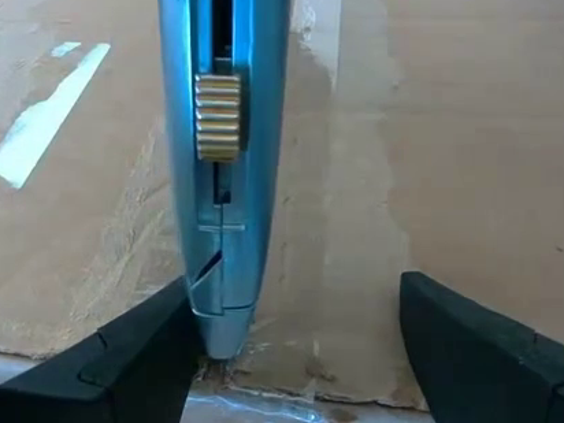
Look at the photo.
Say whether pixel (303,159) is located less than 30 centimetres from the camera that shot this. Yes
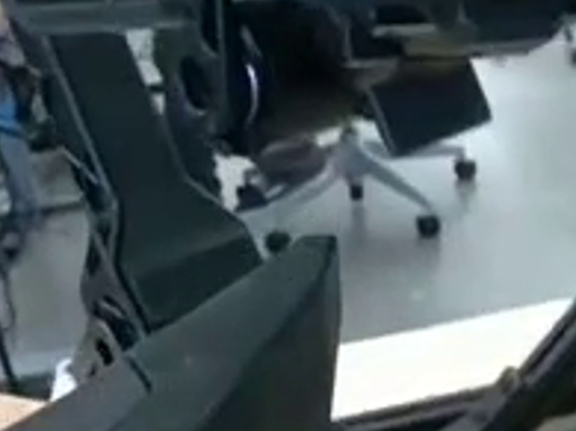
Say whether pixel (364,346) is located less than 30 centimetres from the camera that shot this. No
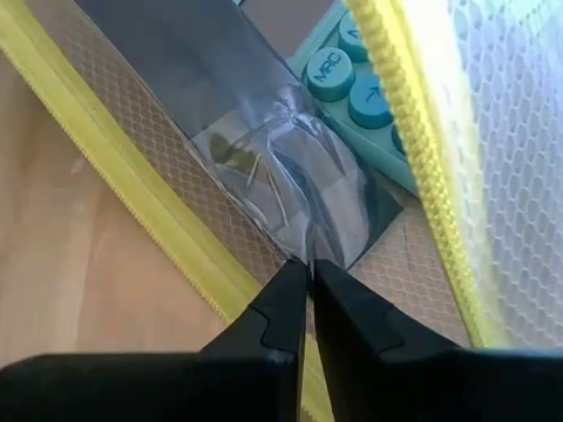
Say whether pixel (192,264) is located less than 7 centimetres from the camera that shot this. No
